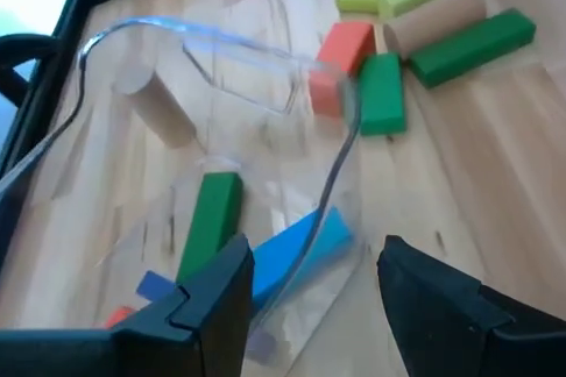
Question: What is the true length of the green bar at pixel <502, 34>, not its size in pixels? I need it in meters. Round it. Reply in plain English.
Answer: It's 0.08m long.

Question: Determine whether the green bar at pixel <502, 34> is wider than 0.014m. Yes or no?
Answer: yes

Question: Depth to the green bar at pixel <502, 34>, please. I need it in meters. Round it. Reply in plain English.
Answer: It's 0.24m away.

